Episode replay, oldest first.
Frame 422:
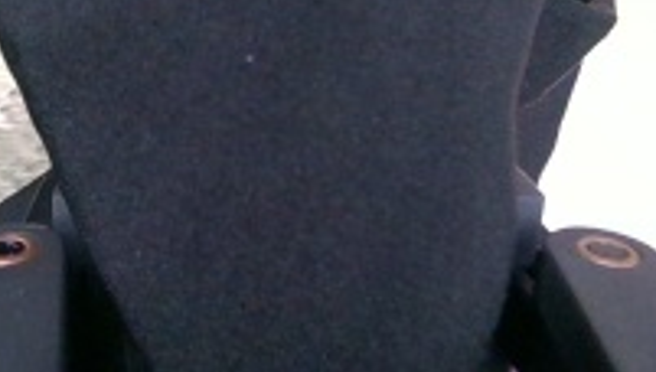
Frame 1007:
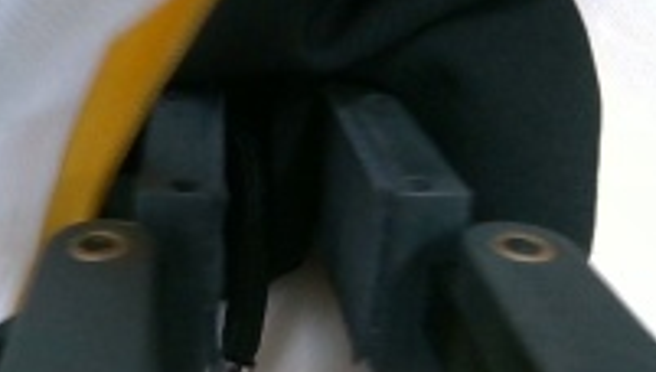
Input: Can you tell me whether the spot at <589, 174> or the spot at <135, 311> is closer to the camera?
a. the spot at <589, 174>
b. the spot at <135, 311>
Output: b
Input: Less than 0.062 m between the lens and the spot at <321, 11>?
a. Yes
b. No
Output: b
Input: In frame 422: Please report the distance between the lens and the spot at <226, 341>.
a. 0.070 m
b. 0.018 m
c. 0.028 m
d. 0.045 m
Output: a
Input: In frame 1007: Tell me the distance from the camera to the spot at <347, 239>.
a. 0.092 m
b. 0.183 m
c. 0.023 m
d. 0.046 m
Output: a
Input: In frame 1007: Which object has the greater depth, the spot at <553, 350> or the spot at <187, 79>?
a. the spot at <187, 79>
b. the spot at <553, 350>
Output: a
